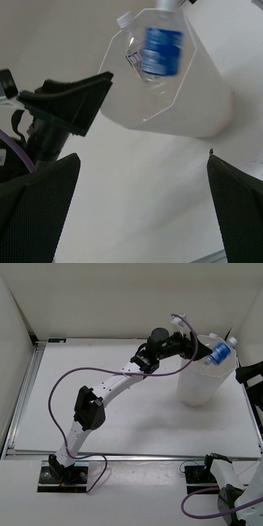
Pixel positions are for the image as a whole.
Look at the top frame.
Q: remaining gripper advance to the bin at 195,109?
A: 188 mm
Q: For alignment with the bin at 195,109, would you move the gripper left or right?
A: right
